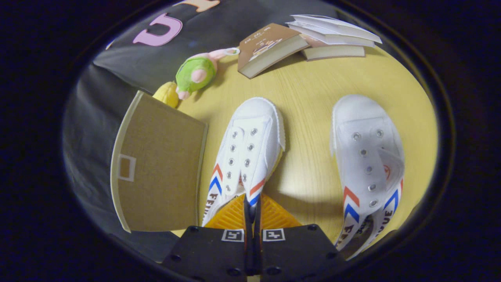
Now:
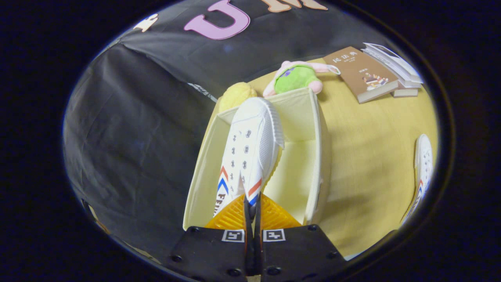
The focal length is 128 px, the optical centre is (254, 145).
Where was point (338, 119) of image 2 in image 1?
[222, 100]
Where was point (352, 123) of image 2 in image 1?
[234, 102]
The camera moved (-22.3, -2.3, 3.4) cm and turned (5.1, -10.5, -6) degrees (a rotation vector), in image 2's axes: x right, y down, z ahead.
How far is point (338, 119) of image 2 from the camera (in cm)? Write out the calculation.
Match in image 1: (222, 100)
Lens distortion: too large to triangulate
Depth ≈ 26.9 cm
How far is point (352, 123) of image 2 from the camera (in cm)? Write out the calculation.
Match in image 1: (234, 102)
Lens distortion: too large to triangulate
Depth ≈ 24.1 cm
